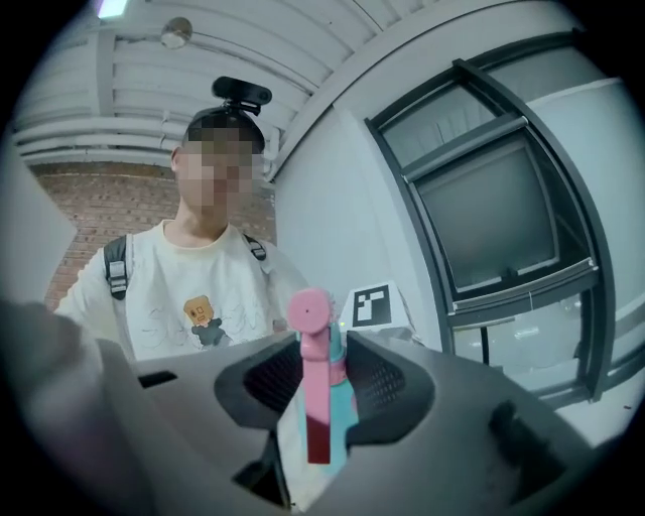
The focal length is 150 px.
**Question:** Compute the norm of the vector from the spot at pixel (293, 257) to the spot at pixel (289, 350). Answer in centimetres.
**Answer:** about 122.5cm

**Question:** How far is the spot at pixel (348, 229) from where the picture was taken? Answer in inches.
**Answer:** about 34.1in

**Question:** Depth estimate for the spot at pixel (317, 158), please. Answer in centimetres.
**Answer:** about 112.0cm

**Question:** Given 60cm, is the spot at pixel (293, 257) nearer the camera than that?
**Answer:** no

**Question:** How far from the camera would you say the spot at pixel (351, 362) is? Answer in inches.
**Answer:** about 3.8in

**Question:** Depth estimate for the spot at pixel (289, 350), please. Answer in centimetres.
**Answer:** about 9.1cm

